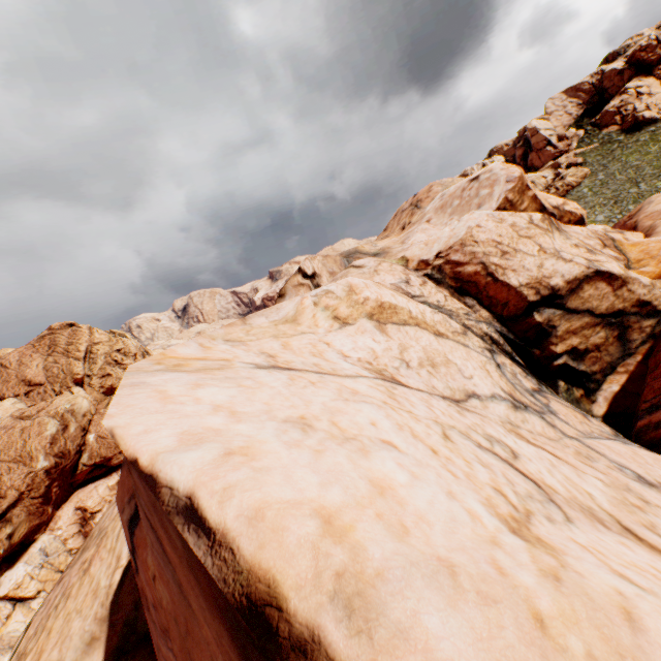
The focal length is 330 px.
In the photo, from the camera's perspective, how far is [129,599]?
846 cm

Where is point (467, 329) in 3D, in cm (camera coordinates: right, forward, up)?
(501, 1210, 2)

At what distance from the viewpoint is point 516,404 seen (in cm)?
877

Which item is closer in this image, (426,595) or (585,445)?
(426,595)

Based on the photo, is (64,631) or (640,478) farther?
(64,631)

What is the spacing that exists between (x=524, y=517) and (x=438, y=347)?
6205mm

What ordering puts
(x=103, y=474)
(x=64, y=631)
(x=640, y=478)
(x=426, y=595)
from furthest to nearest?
(x=103, y=474), (x=64, y=631), (x=640, y=478), (x=426, y=595)

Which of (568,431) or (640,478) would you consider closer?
(640,478)

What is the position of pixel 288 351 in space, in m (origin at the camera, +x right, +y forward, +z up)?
(-0.87, 6.89, -0.44)

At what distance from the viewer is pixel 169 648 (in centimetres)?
443

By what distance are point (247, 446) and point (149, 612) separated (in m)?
4.71

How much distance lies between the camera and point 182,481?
2469mm

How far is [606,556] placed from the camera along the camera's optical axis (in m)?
3.45

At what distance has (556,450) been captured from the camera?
274 inches

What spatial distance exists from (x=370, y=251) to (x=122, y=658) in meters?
20.3

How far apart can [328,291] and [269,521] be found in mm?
7459

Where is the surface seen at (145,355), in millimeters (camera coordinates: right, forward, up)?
(-34463, 61438, -4704)

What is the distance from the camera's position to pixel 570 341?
12445 millimetres

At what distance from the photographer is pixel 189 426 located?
317 cm

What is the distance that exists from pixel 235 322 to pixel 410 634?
6515 mm

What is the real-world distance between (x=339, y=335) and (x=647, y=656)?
6836 mm

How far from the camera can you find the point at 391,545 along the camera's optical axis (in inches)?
89.0

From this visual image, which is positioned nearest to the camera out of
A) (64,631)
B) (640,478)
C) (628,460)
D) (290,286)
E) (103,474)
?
(640,478)
